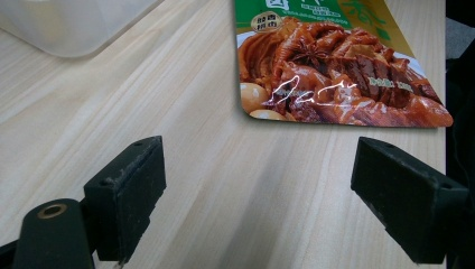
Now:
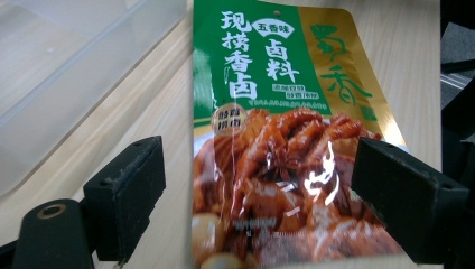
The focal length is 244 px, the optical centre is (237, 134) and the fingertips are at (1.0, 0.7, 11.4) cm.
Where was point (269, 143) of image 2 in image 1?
[301, 40]
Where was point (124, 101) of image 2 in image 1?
[176, 7]
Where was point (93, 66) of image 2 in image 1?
out of view
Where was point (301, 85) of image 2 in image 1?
[326, 7]
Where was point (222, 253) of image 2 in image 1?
[266, 109]
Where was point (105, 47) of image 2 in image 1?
out of view
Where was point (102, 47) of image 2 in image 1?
out of view
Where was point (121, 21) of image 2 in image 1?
out of view
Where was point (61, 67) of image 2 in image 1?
out of view
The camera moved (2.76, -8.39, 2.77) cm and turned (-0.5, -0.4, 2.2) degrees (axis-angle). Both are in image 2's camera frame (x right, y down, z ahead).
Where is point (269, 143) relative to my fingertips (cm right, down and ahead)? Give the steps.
Match in image 1: (301, 40)
Lens distortion: small
Without the rotation = (301, 40) rotated by (0.5, 0.4, -2.2) degrees = (299, 35)
Disparity in y = 35 - 143 = -108 px
Pixels from centre = 35 - 134 = -99 px
Depth = (focal length × move down - pixels from centre × move ahead) / disparity = (244 × (-8.39) - (-99) × 2.77) / (-108) = (-2047.16 - (-274.23)) / (-108) = -1772.93 / (-108) = 16.4 cm
Right of the camera = (x - centre x) × depth / focal length = (269 - 237) × 16.4 / 244 = 2.2 cm
Down from the camera = (y - centre y) × depth / focal length = (143 - 134) × 16.4 / 244 = 0.6 cm
Offset = (right, down, depth) - fingertips = (2.2, 0.6, 16.4) - (1.0, 0.7, 11.4) = (1.2, -0.1, 5.0) cm
Would closing now pinch that exact spot? no
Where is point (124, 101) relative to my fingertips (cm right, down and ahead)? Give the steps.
Match in image 1: (176, 7)
Lens distortion: small
Without the rotation = (176, 7) rotated by (0.5, 0.4, -2.2) degrees = (173, 7)
Disparity in y = 7 - 101 = -94 px
Pixels from centre = 7 - 134 = -127 px
Depth = (focal length × move down - pixels from centre × move ahead) / disparity = (244 × (-8.39) - (-127) × 2.77) / (-94) = (-2047.16 - (-351.79)) / (-94) = -1695.37 / (-94) = 18.0 cm
Right of the camera = (x - centre x) × depth / focal length = (124 - 237) × 18.0 / 244 = -8.3 cm
Down from the camera = (y - centre y) × depth / focal length = (101 - 134) × 18.0 / 244 = -2.4 cm
Offset = (right, down, depth) - fingertips = (-8.3, -2.4, 18.0) - (1.0, 0.7, 11.4) = (-9.3, -3.1, 6.6) cm
Would closing now pinch that exact spot? no
